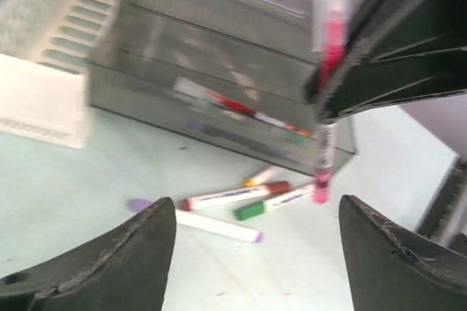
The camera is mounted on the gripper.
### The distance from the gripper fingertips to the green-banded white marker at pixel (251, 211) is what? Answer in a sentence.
The green-banded white marker at pixel (251, 211) is located 0.233 meters from the end effector's fingertips.

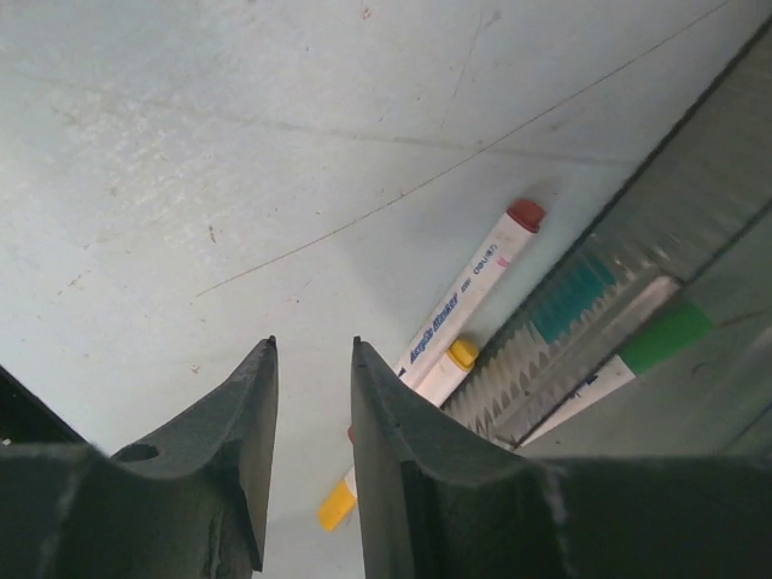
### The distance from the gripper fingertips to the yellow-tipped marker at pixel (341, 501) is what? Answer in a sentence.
The yellow-tipped marker at pixel (341, 501) is located 0.125 meters from the end effector's fingertips.

